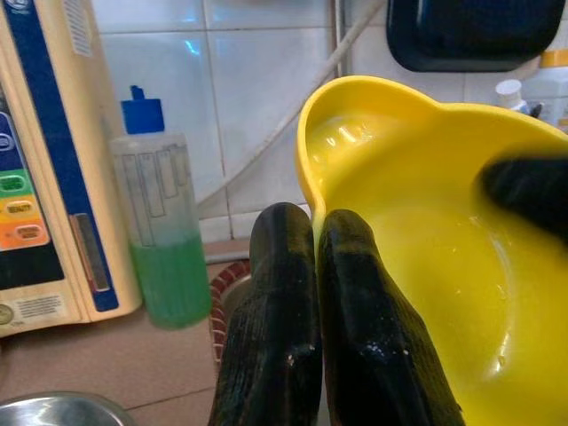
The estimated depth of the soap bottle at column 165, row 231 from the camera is 28.6 cm.
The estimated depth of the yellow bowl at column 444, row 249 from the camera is 15.5 cm.
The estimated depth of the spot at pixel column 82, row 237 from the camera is 27.4 cm.
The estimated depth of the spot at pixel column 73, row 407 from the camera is 20.8 cm.
